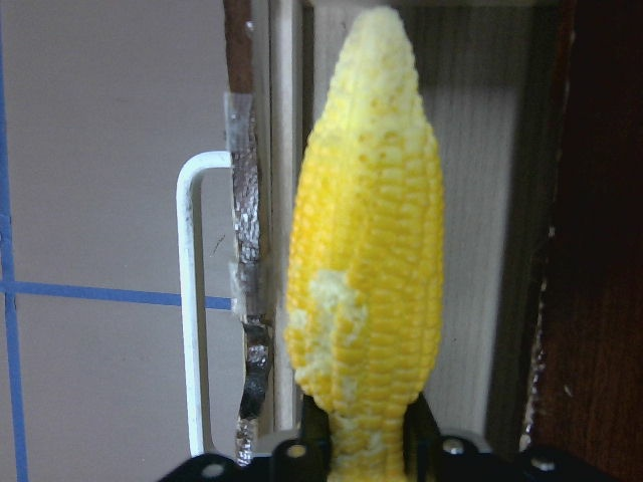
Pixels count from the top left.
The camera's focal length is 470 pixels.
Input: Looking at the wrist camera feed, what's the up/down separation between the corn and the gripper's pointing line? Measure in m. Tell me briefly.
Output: Roughly 0.054 meters up.
